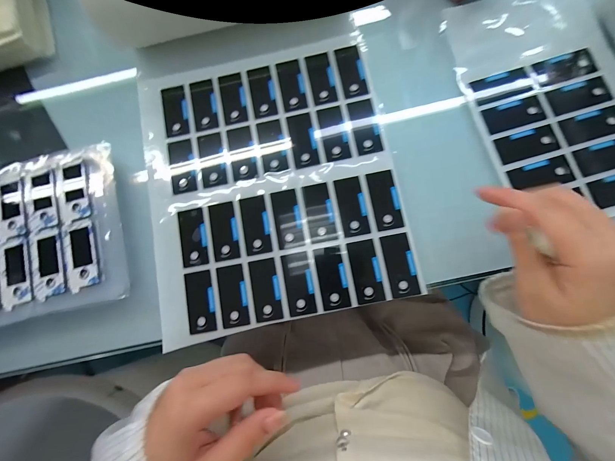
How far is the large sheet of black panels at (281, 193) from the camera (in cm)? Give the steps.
Edge pixels: (232, 60), (292, 320)
Physical size ≈ 27.4 cm
Size in the image = √((292 − 232)² + (320 − 60)²) = 267 px
Focal length ≈ 270 px
Distance from the camera = focal length × physical size ÷ size in the image = 270 × 27.4 ÷ 267 = 27.7 cm
